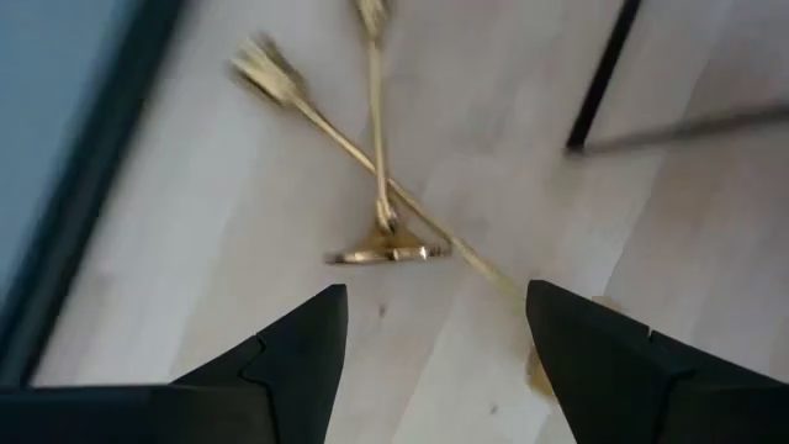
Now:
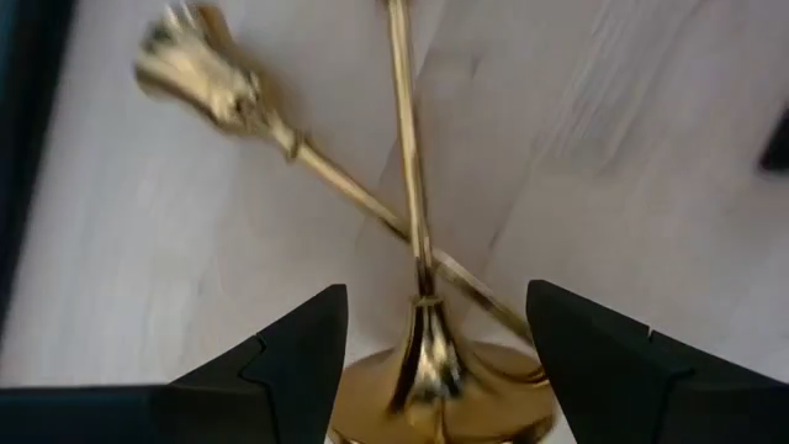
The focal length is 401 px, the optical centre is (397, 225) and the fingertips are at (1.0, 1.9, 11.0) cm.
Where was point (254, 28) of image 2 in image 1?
[290, 51]
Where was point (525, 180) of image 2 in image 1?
[440, 153]
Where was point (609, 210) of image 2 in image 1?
[484, 175]
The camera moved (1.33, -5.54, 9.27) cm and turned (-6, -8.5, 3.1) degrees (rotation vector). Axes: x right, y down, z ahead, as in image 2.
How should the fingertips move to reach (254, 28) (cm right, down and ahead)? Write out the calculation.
Match in image 1: (290, 51)
Lens distortion: small
Corrected for the turn = (290, 51) rotated by (6, 8.5, -3.1) degrees = (337, 10)
Shift in x = 337 - 254 = 83 px
Pixels from centre = 337 - 397 = -60 px
Depth = (focal length * move right - pixels from centre * move ahead) / shift = (401 * 1.33 - (-60) * 9.27) / 83 = (533.33 - (-556.2)) / 83 = 1089.53 / 83 = 13.1 cm
Right of the camera = (x - centre x) * depth / focal length = (254 - 397) * 13.1 / 401 = -4.7 cm
Down from the camera = (y - centre y) * depth / focal length = (28 - 225) * 13.1 / 401 = -6.4 cm
From the fingertips = (right, down, depth) - fingertips = (-4.7, -6.4, 13.1) - (1.0, 1.9, 11.0) = (-5.7, -8.3, 2.1) cm
Between the fingers? no
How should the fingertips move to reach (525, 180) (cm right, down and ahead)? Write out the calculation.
Match in image 1: (440, 153)
Lens distortion: small
Corrected for the turn = (440, 153) rotated by (6, 8.5, -3.1) degrees = (498, 102)
Shift in y = 102 - 180 = -78 px
Pixels from centre = 102 - 225 = -123 px
Depth = (focal length * move down - pixels from centre * move ahead) / shift = (401 * (-5.54) - (-123) * 9.27) / (-78) = (-2221.54 - (-1140.21)) / (-78) = -1081.33 / (-78) = 13.9 cm
Right of the camera = (x - centre x) * depth / focal length = (525 - 397) * 13.9 / 401 = 4.4 cm
Down from the camera = (y - centre y) * depth / focal length = (180 - 225) * 13.9 / 401 = -1.6 cm
From the fingertips = (right, down, depth) - fingertips = (4.4, -1.6, 13.9) - (1.0, 1.9, 11.0) = (3.4, -3.5, 2.9) cm
Between the fingers? no
